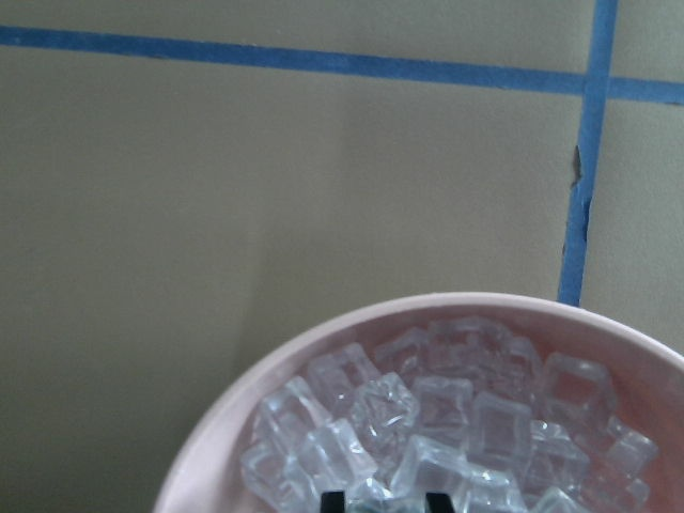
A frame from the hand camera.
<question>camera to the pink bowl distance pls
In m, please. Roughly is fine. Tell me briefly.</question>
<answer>It's 0.16 metres away.</answer>
